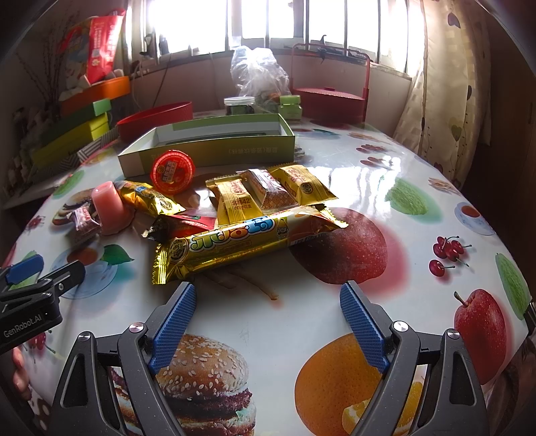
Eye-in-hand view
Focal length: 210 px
Let's figure out how wide the long gold snack bar at x=181, y=258 is. 0.023 metres
Depth reading at the jar at x=235, y=105? 0.391 metres
Work out how far the jar at x=235, y=105 is from the box at x=255, y=138. 0.234 metres
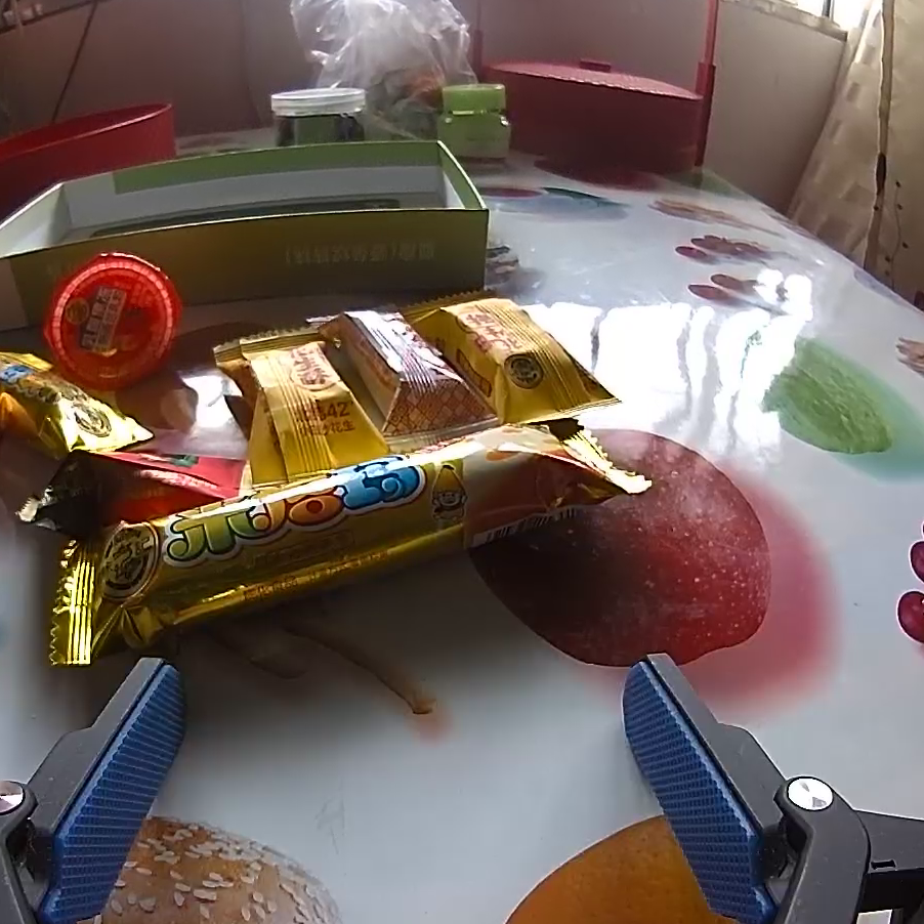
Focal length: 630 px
Depth reading at the long gold snack bar at x=144, y=581? 0.119 metres
Work out how far the long gold snack bar at x=144, y=581 is from the box at x=389, y=220. 0.175 metres
